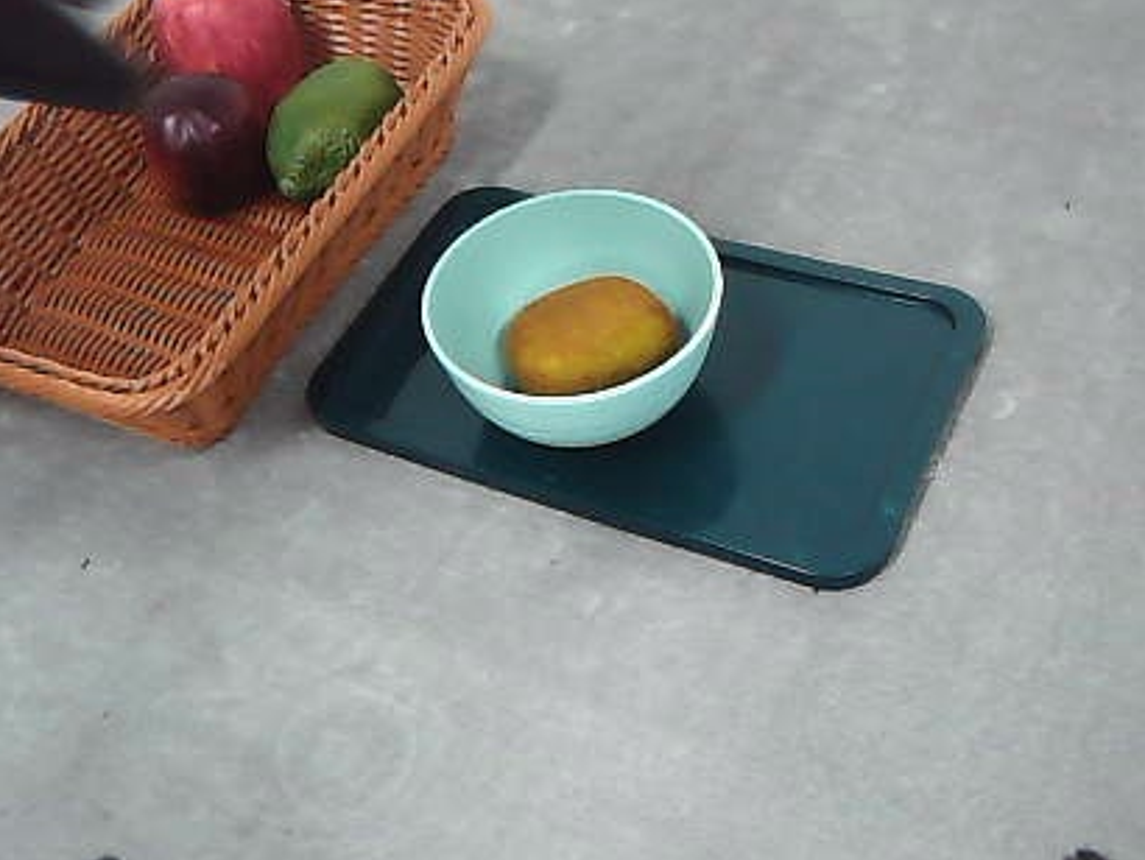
[request] In terms of actual size, which is smaller: the bowl at x=492, y=261 or the green fruit at x=328, y=124?
[reply] The green fruit
[request] Take the red fruit at x=233, y=23 as the reference point: in the frame, is the bowl at x=492, y=261 up or down from it?
[reply] Down
[request] Relative to the dark rectangular plate at x=825, y=442, how far left/right, up/down and forward/back is the dark purple fruit at x=202, y=132, using the camera's directions?
[reply] Left 27.5 cm; up 15.2 cm; forward 7.3 cm
[request] Where the dark rectangular plate at x=825, y=442 is the reference, is the wicker basket at x=101, y=275 right or left of it in the photo?
[reply] Left
